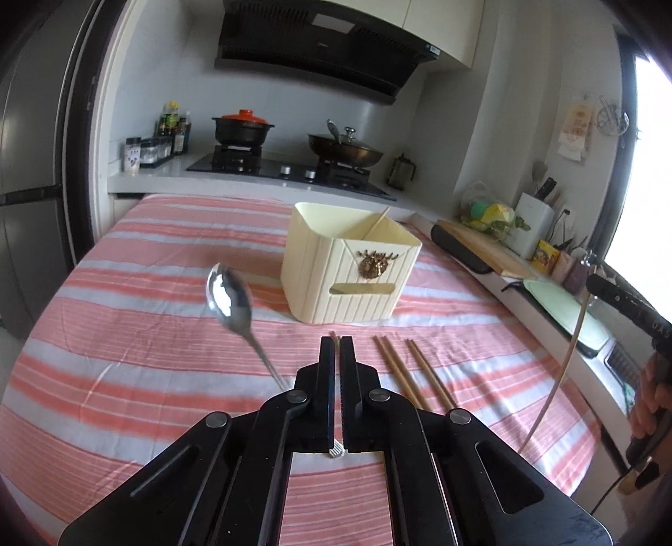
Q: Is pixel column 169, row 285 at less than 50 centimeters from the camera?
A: yes
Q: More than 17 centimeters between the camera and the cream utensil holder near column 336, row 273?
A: yes
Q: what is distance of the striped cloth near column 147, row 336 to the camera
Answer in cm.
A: approx. 23.2 centimeters
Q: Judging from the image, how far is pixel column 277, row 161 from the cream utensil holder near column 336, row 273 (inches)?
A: approx. 38.5 inches
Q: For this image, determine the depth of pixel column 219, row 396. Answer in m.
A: approx. 0.208 meters
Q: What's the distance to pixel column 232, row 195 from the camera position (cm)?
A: approx. 65.5 centimeters
